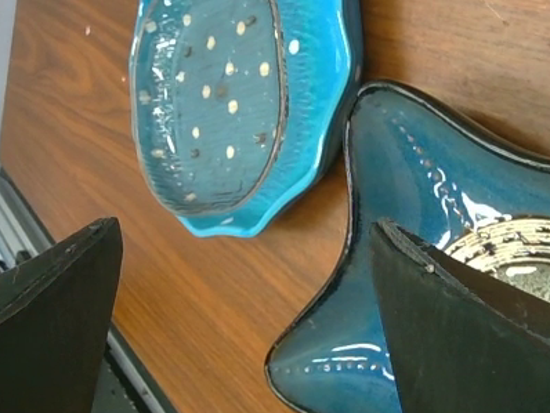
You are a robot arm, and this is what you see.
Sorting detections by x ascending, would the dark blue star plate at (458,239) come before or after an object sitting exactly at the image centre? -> after
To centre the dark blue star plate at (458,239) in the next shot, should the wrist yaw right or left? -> right
